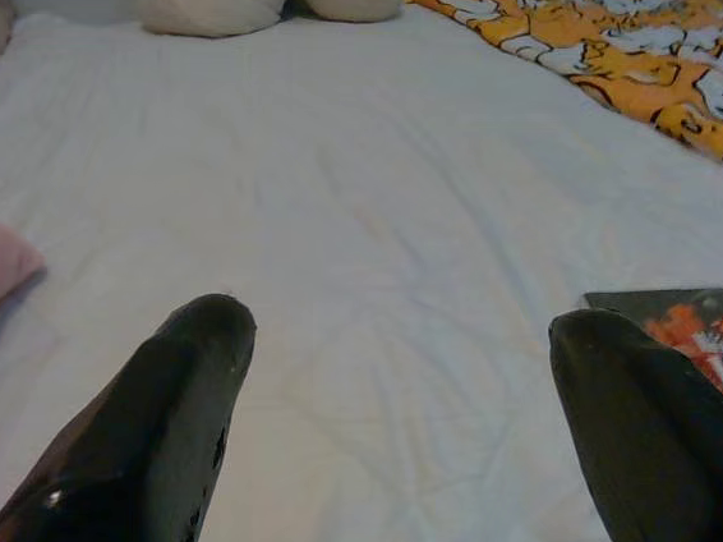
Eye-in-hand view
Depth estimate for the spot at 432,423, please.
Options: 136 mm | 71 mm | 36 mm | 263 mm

263 mm

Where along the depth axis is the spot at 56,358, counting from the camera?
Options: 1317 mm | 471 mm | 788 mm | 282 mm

282 mm

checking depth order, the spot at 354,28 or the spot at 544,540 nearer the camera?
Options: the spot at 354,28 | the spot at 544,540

the spot at 544,540

